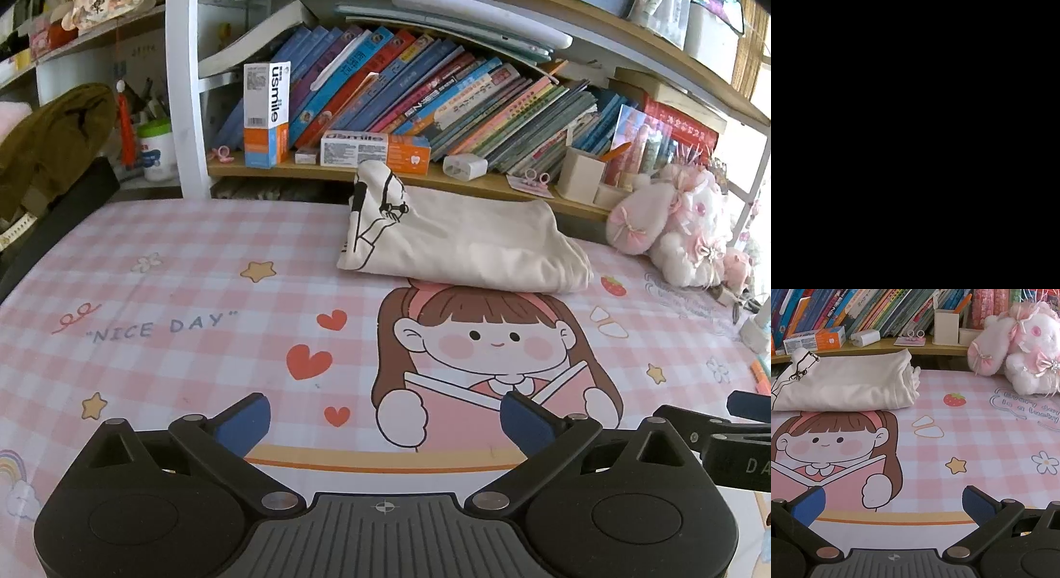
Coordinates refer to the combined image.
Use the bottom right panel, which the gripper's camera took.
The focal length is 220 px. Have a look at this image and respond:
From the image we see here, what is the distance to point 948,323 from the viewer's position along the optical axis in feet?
1.361

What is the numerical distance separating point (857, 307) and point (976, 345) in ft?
0.932

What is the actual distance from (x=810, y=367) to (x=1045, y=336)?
439 mm

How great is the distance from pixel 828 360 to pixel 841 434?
0.642 feet

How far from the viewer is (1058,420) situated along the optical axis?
1.071 feet

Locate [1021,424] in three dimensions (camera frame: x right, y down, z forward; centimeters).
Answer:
(16.5, -1.5, 31.8)

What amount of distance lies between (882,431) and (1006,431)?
178 millimetres

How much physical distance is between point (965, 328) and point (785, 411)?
407 mm

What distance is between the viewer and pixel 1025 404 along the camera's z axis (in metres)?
0.357

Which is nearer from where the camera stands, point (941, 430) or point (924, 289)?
point (941, 430)

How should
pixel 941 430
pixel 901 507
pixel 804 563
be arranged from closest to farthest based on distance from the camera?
1. pixel 804 563
2. pixel 901 507
3. pixel 941 430

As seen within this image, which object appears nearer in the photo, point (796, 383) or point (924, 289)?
point (796, 383)

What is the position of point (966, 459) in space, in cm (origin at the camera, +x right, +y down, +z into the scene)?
(6.2, 3.2, 26.6)

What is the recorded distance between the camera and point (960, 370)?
1.595ft

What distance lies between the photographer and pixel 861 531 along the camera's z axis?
0.194 meters

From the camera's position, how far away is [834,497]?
0.222 m

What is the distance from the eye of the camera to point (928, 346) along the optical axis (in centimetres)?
44.2

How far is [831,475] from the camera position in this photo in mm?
245

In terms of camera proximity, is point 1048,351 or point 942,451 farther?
point 1048,351

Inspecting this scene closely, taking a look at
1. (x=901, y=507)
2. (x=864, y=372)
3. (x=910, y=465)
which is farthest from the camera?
(x=864, y=372)

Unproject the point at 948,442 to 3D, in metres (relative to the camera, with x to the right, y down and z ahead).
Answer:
(0.043, 0.011, 0.289)

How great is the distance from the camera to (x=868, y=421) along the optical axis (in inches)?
12.61

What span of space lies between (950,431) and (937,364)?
22.6 cm
